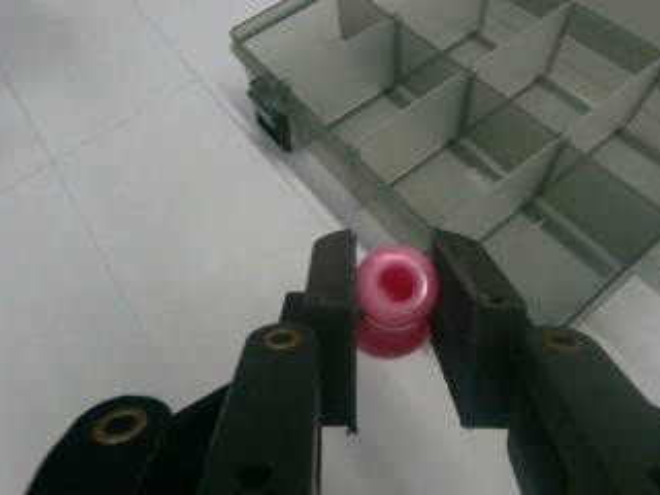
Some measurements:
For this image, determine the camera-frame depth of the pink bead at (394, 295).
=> 95 millimeters
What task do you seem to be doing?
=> Probably sorting a small pink piece into a compartment box.
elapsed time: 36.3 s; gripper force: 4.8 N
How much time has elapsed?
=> 36.3 seconds have elapsed.
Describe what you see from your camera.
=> My dark gripper fingers are holding a small, shiny pink object with a hole in its top. Beyond it is a clear, greyish container divided into compartments, resting on a white surface with faint lines.
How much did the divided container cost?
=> I can't tell what the container cost from a photo.
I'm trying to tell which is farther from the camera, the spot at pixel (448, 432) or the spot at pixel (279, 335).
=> The spot at pixel (448, 432)
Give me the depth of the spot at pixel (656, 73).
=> 179 millimeters
